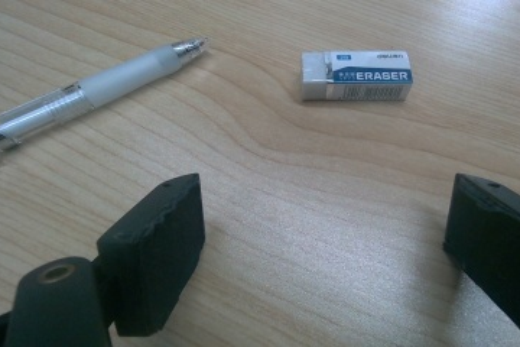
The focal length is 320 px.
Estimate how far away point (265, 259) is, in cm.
10.2
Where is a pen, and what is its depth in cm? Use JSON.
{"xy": [97, 90], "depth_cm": 12.3}
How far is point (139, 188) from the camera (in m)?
0.113
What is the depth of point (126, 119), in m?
0.127
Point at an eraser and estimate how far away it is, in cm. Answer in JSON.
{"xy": [347, 75], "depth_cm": 12.3}
